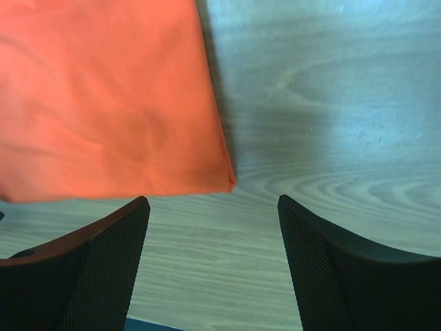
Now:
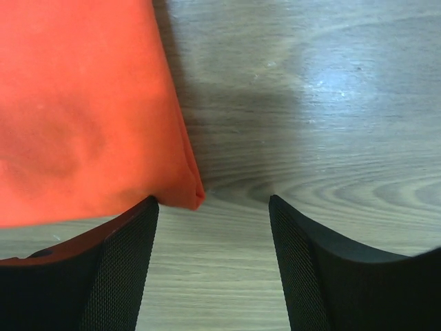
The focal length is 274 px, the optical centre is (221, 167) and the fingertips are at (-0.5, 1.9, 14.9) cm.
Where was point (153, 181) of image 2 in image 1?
[198, 169]
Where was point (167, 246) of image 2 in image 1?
[200, 230]
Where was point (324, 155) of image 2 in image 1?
[324, 156]
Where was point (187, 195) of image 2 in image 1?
[223, 181]
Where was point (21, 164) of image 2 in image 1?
[112, 149]
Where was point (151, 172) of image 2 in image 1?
[197, 162]
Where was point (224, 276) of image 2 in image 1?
[246, 265]
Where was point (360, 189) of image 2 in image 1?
[357, 187]
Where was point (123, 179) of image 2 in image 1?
[178, 166]
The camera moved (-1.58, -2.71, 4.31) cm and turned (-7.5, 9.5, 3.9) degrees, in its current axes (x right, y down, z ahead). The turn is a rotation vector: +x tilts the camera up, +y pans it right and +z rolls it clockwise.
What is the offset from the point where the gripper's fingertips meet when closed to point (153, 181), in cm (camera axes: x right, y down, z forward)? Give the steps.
Same point in image 1: (198, 169)
Lens distortion: small
Corrected for the turn = (198, 169) rotated by (7.5, -9.5, -3.9) degrees = (150, 136)
Parallax in y = 136 - 181 = -45 px
Pixels from centre = 136 - 167 = -31 px
Depth = (focal length · move down - pixels from centre · move ahead) / parallax = (274 · (-2.71) - (-31) · 4.31) / (-45) = (-742.54 - (-133.61)) / (-45) = -608.93 / (-45) = 13.5 cm
Right of the camera = (x - centre x) · depth / focal length = (153 - 221) · 13.5 / 274 = -3.4 cm
Down from the camera = (y - centre y) · depth / focal length = (181 - 167) · 13.5 / 274 = 0.7 cm
From the fingertips = (right, down, depth) - fingertips = (-3.4, 0.7, 13.5) - (-0.5, 1.9, 14.9) = (-2.9, -1.2, -1.4) cm
Between the fingers? no
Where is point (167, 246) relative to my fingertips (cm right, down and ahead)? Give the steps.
Same point in image 1: (200, 230)
Lens distortion: small
Corrected for the turn = (200, 230) rotated by (7.5, -9.5, -3.9) degrees = (157, 197)
Parallax in y = 197 - 246 = -49 px
Pixels from centre = 197 - 167 = 30 px
Depth = (focal length · move down - pixels from centre · move ahead) / parallax = (274 · (-2.71) - 30 · 4.31) / (-49) = (-742.54 - 129.3) / (-49) = -871.84 / (-49) = 17.8 cm
Right of the camera = (x - centre x) · depth / focal length = (167 - 221) · 17.8 / 274 = -3.5 cm
Down from the camera = (y - centre y) · depth / focal length = (246 - 167) · 17.8 / 274 = 5.1 cm
From the fingertips = (right, down, depth) - fingertips = (-3.5, 5.1, 17.8) - (-0.5, 1.9, 14.9) = (-3.0, 3.2, 2.9) cm
Between the fingers? no
